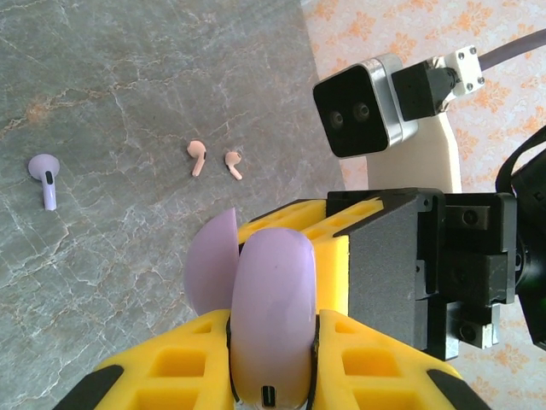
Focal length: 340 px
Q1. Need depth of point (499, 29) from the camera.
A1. It's 57.5 cm away.

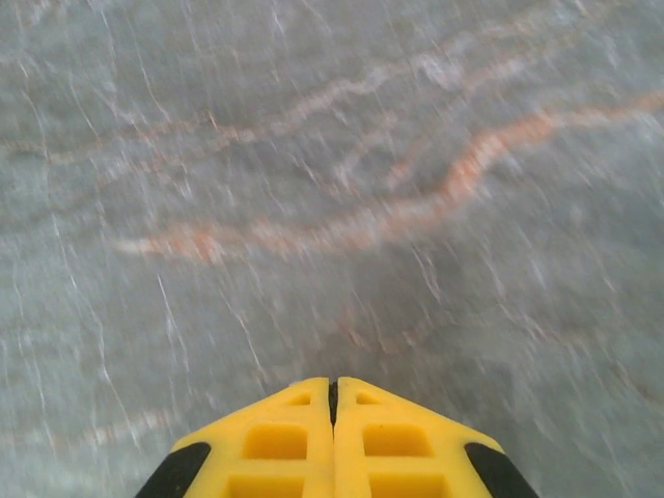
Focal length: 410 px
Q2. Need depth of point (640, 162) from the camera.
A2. It's 9.7 cm away.

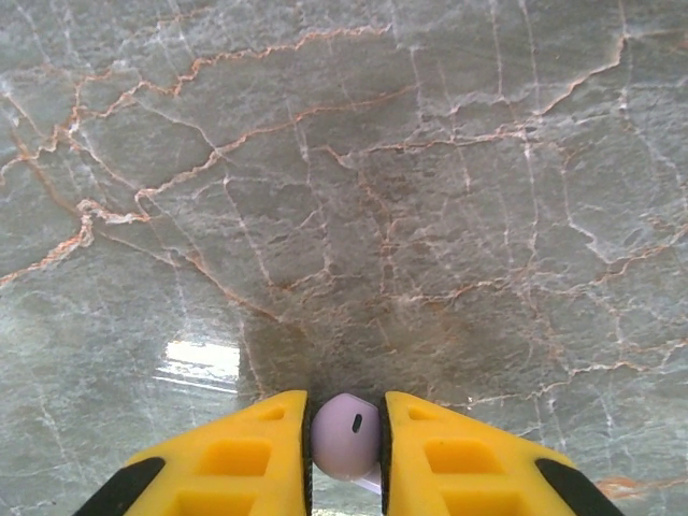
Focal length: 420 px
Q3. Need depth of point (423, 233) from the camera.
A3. It's 8.4 cm away.

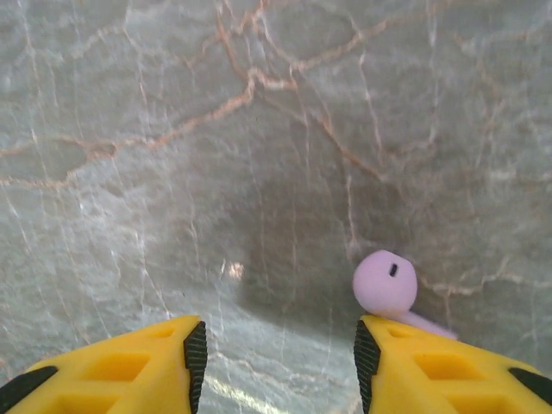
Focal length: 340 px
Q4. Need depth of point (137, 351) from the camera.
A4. It's 7.0 cm away.

